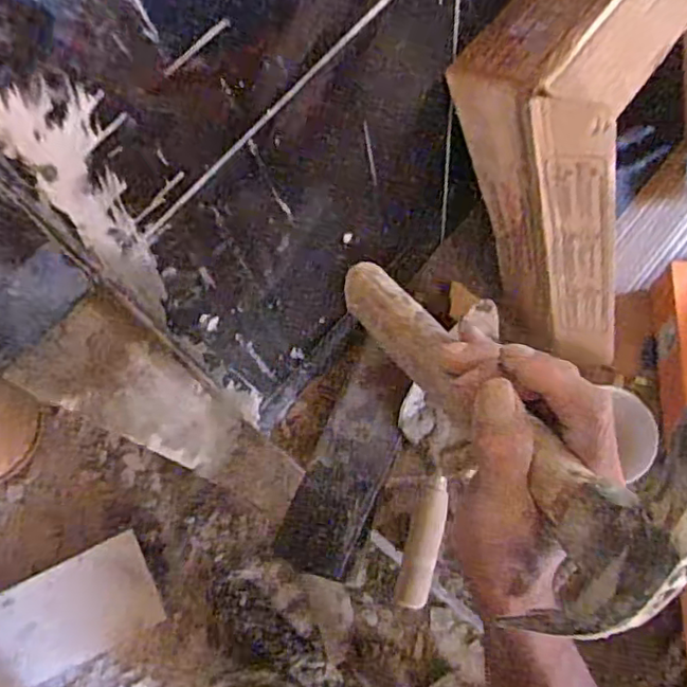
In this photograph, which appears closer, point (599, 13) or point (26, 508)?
point (599, 13)

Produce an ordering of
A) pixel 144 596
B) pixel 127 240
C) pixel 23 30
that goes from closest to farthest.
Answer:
1. pixel 23 30
2. pixel 127 240
3. pixel 144 596

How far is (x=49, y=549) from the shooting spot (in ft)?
4.75

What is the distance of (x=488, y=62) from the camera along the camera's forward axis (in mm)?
483

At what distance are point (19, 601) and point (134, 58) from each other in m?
1.38

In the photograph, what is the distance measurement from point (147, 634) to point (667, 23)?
134.5 centimetres

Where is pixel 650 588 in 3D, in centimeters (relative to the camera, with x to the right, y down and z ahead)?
(11.0, 8.7, 21.3)

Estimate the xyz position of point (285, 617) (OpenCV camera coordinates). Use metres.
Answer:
(-0.121, 0.582, 1.319)

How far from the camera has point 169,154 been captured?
330 millimetres

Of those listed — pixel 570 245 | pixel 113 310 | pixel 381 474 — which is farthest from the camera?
pixel 381 474

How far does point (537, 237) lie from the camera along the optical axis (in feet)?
1.80

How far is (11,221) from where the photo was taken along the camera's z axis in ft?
0.92

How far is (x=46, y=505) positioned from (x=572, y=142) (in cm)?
139.1

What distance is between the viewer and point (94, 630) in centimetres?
132.8

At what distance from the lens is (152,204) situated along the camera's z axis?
0.34 metres

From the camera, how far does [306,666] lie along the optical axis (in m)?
1.28

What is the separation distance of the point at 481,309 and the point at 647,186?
0.29 metres

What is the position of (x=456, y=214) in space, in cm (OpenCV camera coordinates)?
(12.6, -13.8, 71.3)

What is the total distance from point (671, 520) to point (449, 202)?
519mm

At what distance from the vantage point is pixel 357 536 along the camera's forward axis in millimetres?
630

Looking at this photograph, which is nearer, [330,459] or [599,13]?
[599,13]

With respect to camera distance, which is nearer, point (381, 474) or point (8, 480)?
point (381, 474)

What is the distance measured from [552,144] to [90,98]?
32.2 cm
